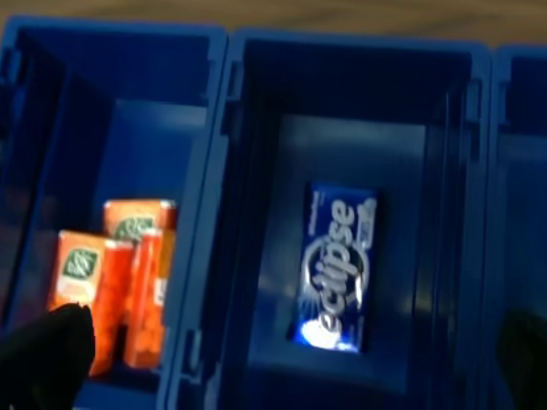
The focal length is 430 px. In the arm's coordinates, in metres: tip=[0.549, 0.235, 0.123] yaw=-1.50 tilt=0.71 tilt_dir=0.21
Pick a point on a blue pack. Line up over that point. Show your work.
Blue pack: pixel (334, 263)
Spot straight below the gripper: (328, 288)
Offset right in the image ≈ 0.003 m
Offset up in the image ≈ 0.012 m
Image right, in the arm's axes = (cos(yaw), sin(yaw)) = (cos(-1.50), sin(-1.50)) = (0.071, -0.997)
Image up, in the arm's axes = (-sin(yaw), cos(yaw)) = (0.997, 0.071)
Move = offset right * image right + offset up * image up = 0.003 * (0.071, -0.997) + 0.012 * (0.997, 0.071) = (0.012, -0.002) m
New position = tip + move = (0.549, 0.235) + (0.012, -0.002) = (0.561, 0.233) m
Length of the move = sqrt(0.012^2 + (-0.002)^2) = 0.012 m
Already lined up (within 0.02 m)? 0.012 < 0.02, so yes
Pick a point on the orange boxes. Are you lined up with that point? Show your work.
Orange boxes: pixel (116, 281)
Spot straight below the gripper: (328, 288)
Offset right in the image ≈ -0.100 m
Offset up in the image ≈ 0.000 m
Image right, in the arm's axes = (cos(yaw), sin(yaw)) = (cos(-1.50), sin(-1.50)) = (0.071, -0.997)
Image up, in the arm's axes = (-sin(yaw), cos(yaw)) = (0.997, 0.071)
Move = offset right * image right + offset up * image up = -0.100 * (0.071, -0.997) + 0.000 * (0.997, 0.071) = (-0.007, 0.100) m
New position = tip + move = (0.549, 0.235) + (-0.007, 0.100) = (0.542, 0.335) m
Length of the move = sqrt((-0.007)^2 + 0.100^2) = 0.100 m
Lined up (within 0.02 m)? 0.100 >= 0.02, so no
